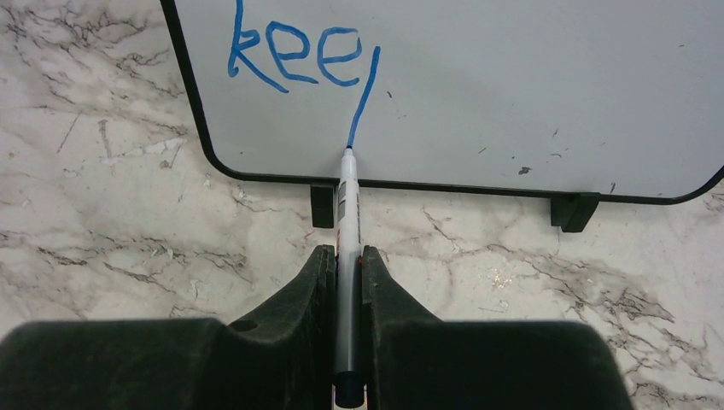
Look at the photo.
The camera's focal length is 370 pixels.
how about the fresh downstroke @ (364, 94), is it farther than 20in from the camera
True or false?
false

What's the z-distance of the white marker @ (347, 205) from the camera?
Close to 16.2cm.

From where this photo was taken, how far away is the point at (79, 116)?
23.9cm from the camera.

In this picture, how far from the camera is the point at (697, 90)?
Close to 17.7cm.

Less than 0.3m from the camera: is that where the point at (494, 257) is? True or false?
true

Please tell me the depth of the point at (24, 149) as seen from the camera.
It's about 23.3cm away.

